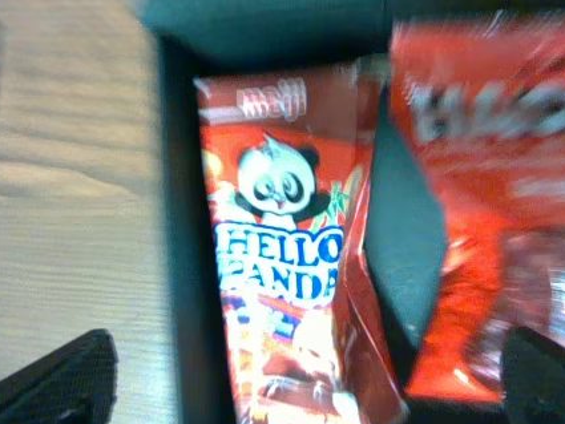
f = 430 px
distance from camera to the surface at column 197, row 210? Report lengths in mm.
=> 170
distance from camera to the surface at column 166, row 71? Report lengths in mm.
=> 150
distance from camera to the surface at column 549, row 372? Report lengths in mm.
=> 72
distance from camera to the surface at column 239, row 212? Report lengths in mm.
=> 164
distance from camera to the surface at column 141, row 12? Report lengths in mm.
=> 144
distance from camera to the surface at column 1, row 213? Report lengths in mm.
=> 256
